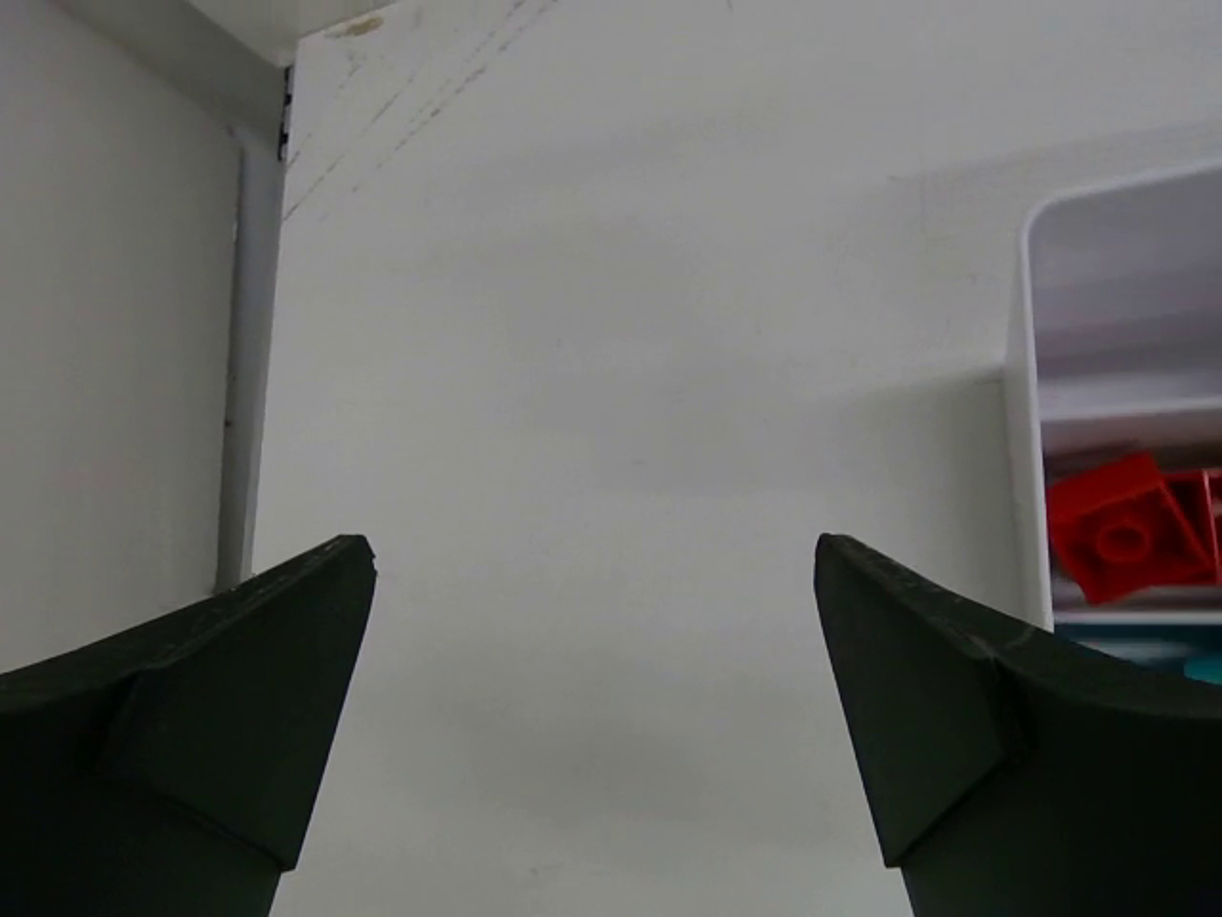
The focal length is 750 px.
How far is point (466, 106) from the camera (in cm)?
42.4
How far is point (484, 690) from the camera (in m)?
0.367
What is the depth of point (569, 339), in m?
0.375
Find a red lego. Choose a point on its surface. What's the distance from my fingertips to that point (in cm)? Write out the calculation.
Where the fingertips would meet: pixel (587, 550), depth ≈ 14.9 cm
Red lego: pixel (1121, 535), depth ≈ 21.2 cm
Ahead = object depth − fingertip depth = 21.2 − 14.9 = 6.3 cm
Right of the fingertips ≈ 15.0 cm
Down from the fingertips ≈ 0.3 cm
Total distance = √(ahead² + right² + down²) = √(6.3² + 15.0² + 0.3²) = 16.3 cm
